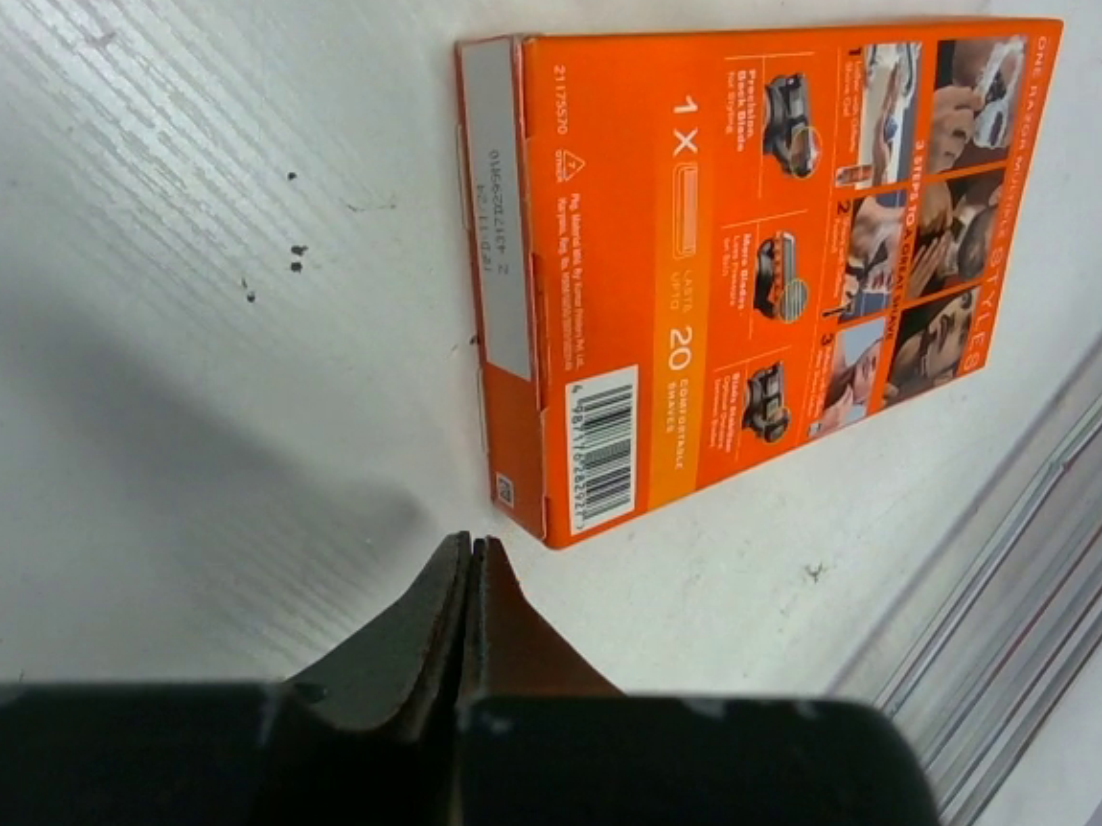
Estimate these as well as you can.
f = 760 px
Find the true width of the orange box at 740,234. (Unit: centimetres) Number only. 9.7
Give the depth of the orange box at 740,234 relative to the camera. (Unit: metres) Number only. 0.160
